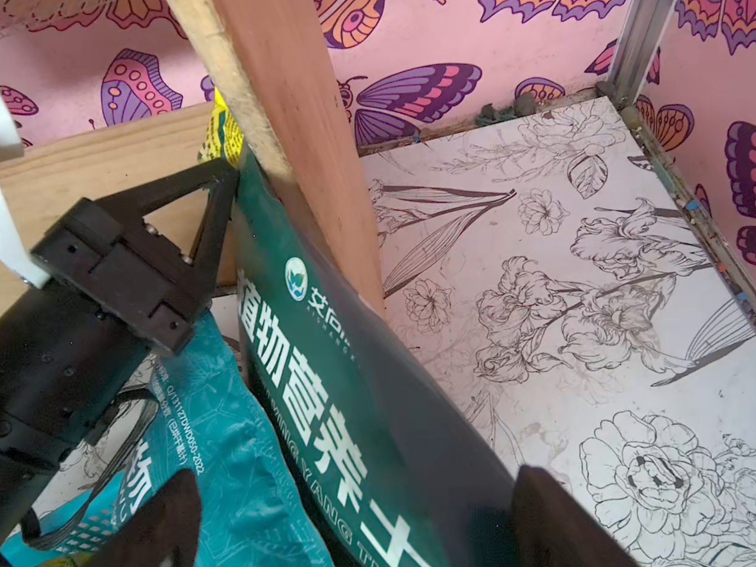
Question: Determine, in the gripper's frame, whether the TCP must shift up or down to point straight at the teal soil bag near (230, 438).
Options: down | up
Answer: down

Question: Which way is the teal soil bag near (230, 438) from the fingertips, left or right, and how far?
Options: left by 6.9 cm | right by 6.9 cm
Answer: left by 6.9 cm

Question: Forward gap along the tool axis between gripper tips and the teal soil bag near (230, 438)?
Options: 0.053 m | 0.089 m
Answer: 0.089 m

